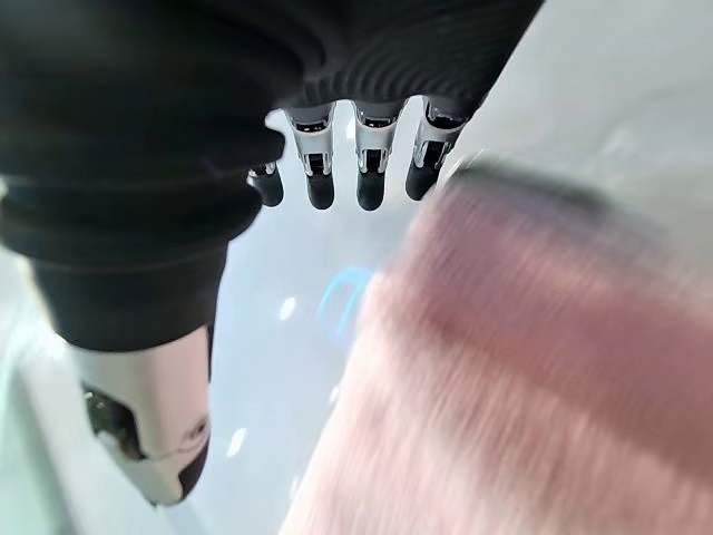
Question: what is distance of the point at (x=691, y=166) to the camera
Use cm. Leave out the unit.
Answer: 15.9

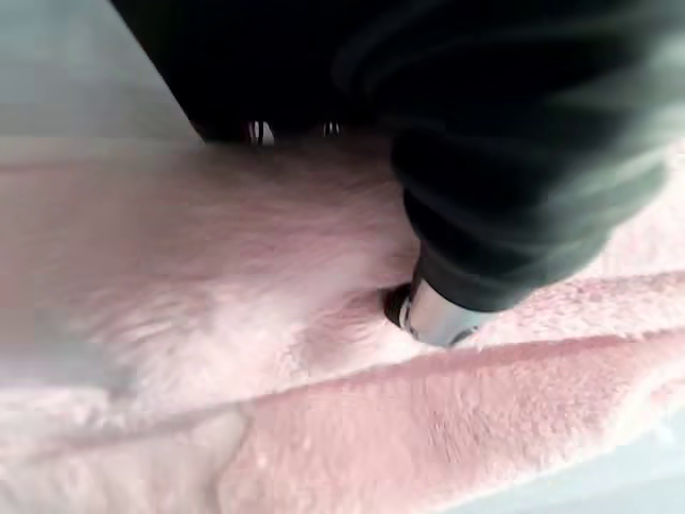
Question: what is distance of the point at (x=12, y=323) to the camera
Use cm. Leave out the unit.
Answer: 11.2

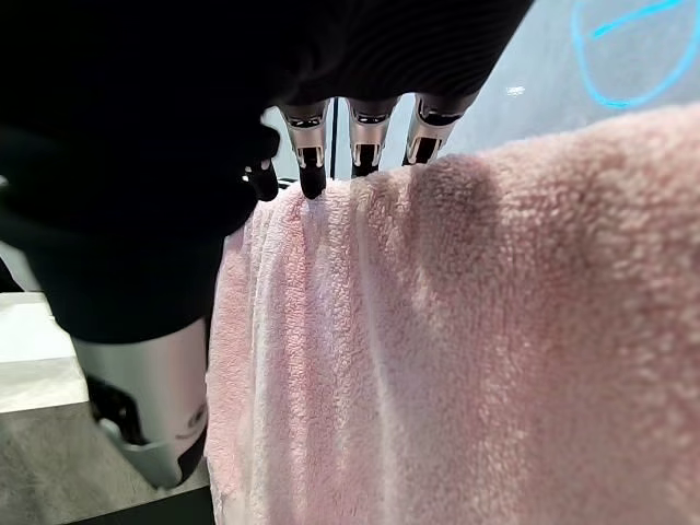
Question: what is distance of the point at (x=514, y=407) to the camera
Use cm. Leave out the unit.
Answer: 12.9

